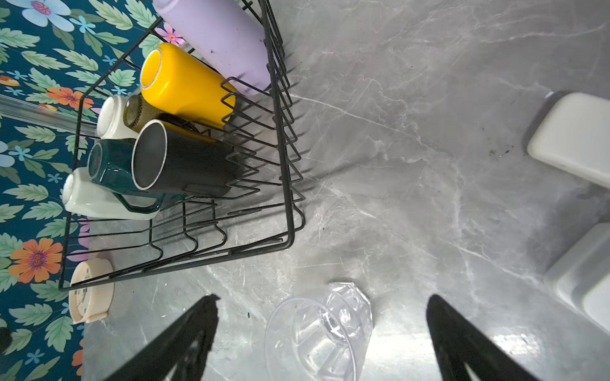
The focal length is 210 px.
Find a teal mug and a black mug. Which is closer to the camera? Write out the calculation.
Teal mug: pixel (109, 164), depth ≈ 27.3 cm
Black mug: pixel (179, 162), depth ≈ 24.2 cm
Comparison: 24.2 < 27.3
Answer: black mug
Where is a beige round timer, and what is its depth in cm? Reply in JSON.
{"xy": [90, 300], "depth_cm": 45.9}
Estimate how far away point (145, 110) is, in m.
0.323
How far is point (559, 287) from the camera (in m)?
0.154
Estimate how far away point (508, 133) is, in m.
0.198
